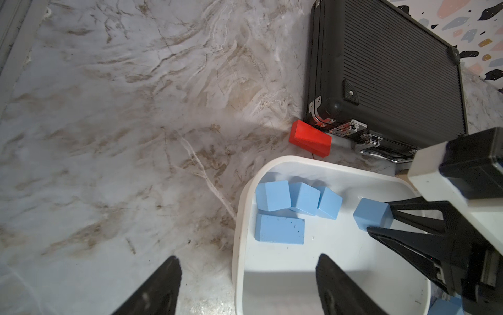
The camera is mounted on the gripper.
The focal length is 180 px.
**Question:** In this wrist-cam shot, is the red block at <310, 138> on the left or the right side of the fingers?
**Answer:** Right.

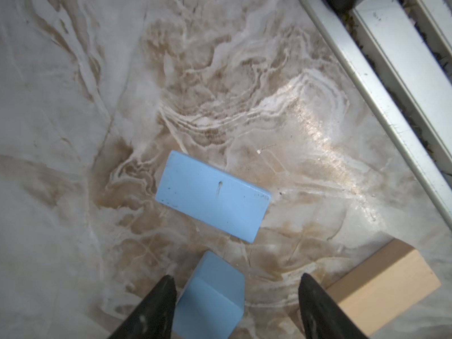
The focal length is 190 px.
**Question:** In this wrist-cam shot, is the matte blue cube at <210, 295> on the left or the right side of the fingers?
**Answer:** Left.

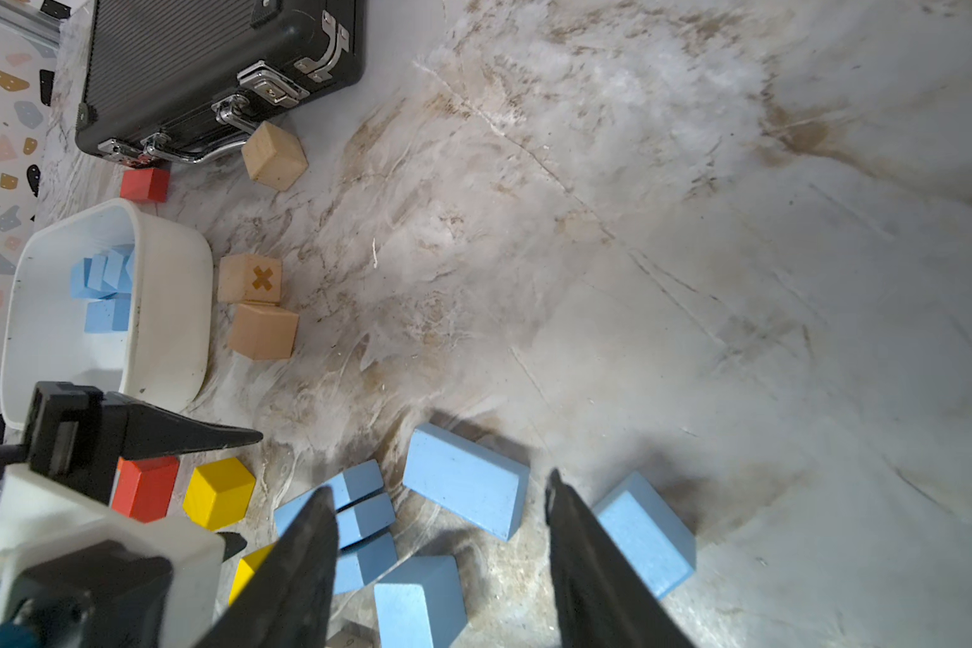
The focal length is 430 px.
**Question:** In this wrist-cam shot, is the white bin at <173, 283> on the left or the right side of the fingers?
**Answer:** Left.

